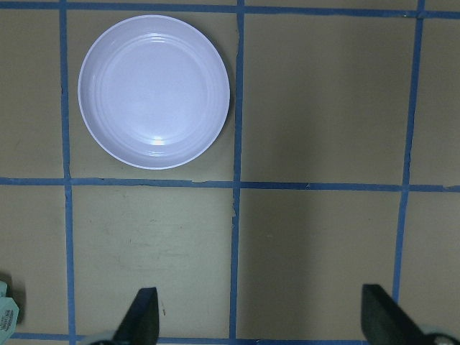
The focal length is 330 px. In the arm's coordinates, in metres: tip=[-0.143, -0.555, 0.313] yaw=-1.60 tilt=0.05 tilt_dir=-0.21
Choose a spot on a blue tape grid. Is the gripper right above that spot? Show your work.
Blue tape grid: at (237, 185)
Spot straight below the gripper: (240, 199)
Error right in the picture ~ -0.004 m
Error up in the picture ~ 0.022 m
Picture right, in the arm's axes = (cos(yaw), sin(yaw)) = (cos(-1.60), sin(-1.60)) = (-0.029, -1.000)
Picture up, in the arm's axes = (-sin(yaw), cos(yaw)) = (1.000, -0.029)
Move = error right * picture right + error up * picture up = -0.004 * (-0.029, -1.000) + 0.022 * (1.000, -0.029) = (0.022, 0.003) m
Target = tip + move = (-0.143, -0.555) + (0.022, 0.003) = (-0.121, -0.552) m
Distance to move = sqrt(0.022**2 + 0.003**2) = 0.022 m
Lined up (within 0.02 m)? 0.022 >= 0.02, so no
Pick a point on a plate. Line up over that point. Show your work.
Plate: at (154, 89)
Spot straight below the gripper: (240, 199)
Error right in the picture ~ -0.116 m
Error up in the picture ~ 0.159 m
Picture right, in the arm's axes = (cos(yaw), sin(yaw)) = (cos(-1.60), sin(-1.60)) = (-0.029, -1.000)
Picture up, in the arm's axes = (-sin(yaw), cos(yaw)) = (1.000, -0.029)
Move = error right * picture right + error up * picture up = -0.116 * (-0.029, -1.000) + 0.159 * (1.000, -0.029) = (0.162, 0.111) m
Target = tip + move = (-0.143, -0.555) + (0.162, 0.111) = (0.019, -0.444) m
Distance to move = sqrt(0.162**2 + 0.111**2) = 0.196 m
Lined up before the move (within 0.02 m)? 0.196 >= 0.02, so no
